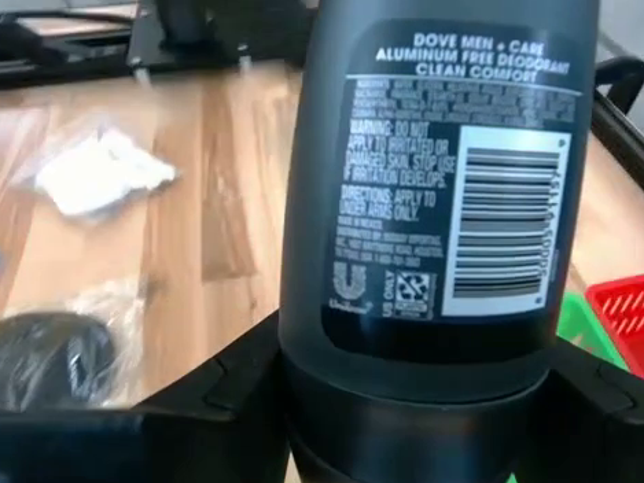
[request] If I'm looking through this camera, how far away is the wooden table at 227,174?
[reply] Close to 15.4 inches.
[request] Need depth of the grey bottle at 440,174 from the camera.
[reply] The grey bottle at 440,174 sits about 2.2 inches away.
[request] Identify the one closer to the camera: the spot at pixel 639,43 or the spot at pixel 205,88.
[reply] That would be the spot at pixel 205,88.
[request] Depth order question: does the spot at pixel 552,463 come after the spot at pixel 621,198 going away from the camera?
[reply] No.
